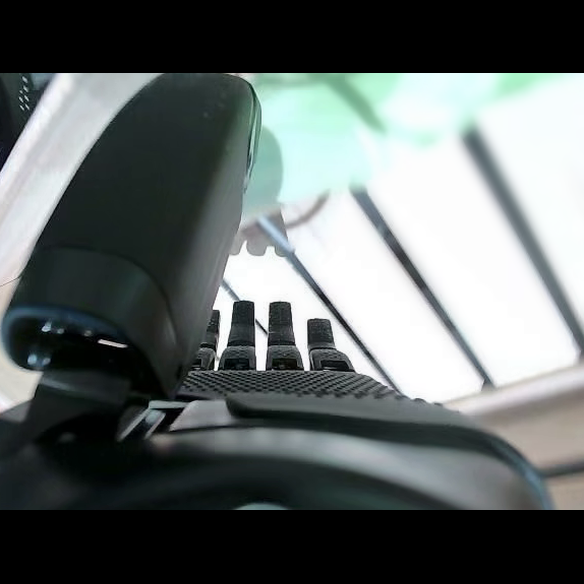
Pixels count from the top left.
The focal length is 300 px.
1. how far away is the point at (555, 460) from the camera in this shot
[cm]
24.7 centimetres
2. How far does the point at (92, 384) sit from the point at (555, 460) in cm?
31.7 centimetres
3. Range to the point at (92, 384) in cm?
5.0 centimetres
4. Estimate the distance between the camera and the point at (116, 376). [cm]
5.3 centimetres
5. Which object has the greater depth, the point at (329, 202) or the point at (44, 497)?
The point at (329, 202)
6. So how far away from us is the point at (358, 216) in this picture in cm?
25.3 centimetres
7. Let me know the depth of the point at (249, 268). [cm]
28.7 centimetres
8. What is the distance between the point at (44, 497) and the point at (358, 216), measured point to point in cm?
24.7 centimetres
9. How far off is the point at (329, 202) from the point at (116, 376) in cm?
22.3 centimetres
